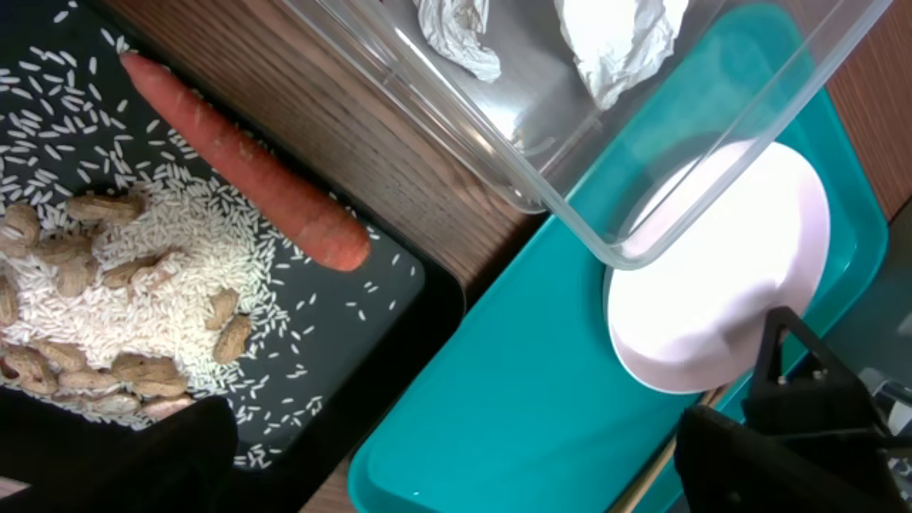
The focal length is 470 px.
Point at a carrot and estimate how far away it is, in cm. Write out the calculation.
Position in the image: (295, 205)
Edges: (225, 178), (256, 143)
Size in the image = sqrt((256 - 225)^2 + (178 - 143)^2) = 47 px
True size: about 2.1 cm
Distance from the camera = focal length * true size / size in the image = 470 * 2.1 / 47 = 21.0 cm
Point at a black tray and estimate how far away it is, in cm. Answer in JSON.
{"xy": [59, 441], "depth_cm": 22.7}
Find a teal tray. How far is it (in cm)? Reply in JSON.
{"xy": [523, 429], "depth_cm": 34.1}
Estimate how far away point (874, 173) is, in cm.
37.8
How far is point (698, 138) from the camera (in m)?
0.30
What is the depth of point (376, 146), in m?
0.24
